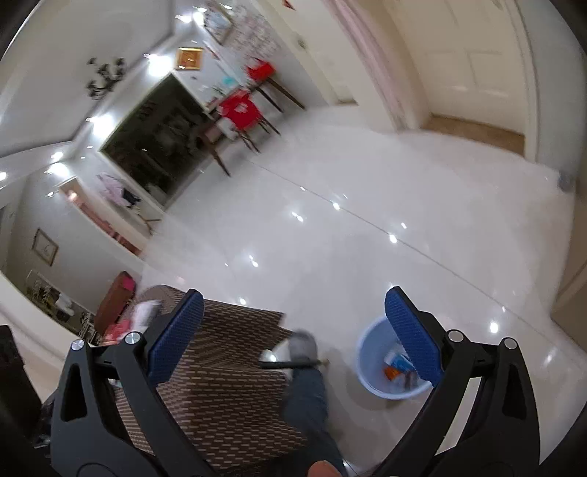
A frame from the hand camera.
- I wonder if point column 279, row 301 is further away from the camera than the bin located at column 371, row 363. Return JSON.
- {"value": true}
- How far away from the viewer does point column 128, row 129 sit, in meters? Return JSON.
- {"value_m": 3.64}
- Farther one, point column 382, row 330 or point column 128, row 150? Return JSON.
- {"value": "point column 128, row 150"}
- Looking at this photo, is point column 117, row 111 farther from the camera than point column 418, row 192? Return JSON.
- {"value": true}
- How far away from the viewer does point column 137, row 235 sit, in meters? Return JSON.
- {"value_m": 3.62}
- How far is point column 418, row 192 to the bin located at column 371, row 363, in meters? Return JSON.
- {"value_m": 0.88}
